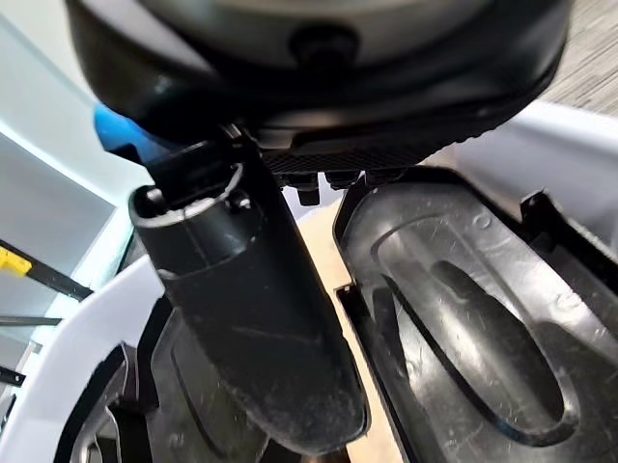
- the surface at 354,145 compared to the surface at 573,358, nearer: surface at 354,145
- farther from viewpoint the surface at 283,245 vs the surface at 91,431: surface at 91,431
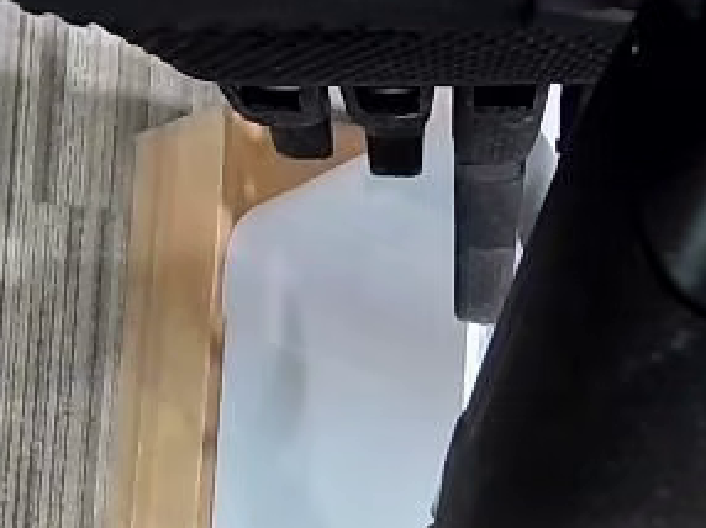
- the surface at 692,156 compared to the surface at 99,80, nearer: surface at 692,156
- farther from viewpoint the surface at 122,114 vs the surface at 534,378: surface at 122,114
